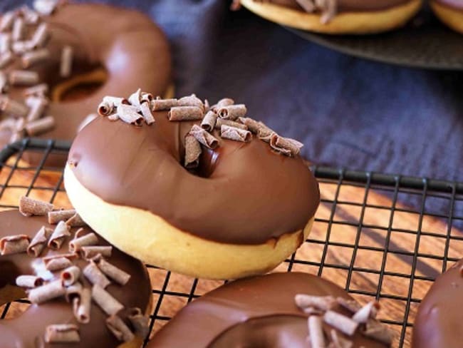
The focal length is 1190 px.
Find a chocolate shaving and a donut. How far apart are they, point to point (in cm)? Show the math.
Chocolate shaving: pixel (82, 306), depth ≈ 37.6 cm
Donut: pixel (192, 186), depth ≈ 38.4 cm
Difference in the image plane ≈ 5.1 cm
Depth difference = 38.4 - 37.6 = 0.8 cm
Straight-line distance = √(difference in the image plane² + depth difference²) = √(5.1² + 0.8²) = 5.2 cm
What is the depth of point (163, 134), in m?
0.40
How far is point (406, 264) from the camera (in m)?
0.47
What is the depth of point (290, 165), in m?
0.40
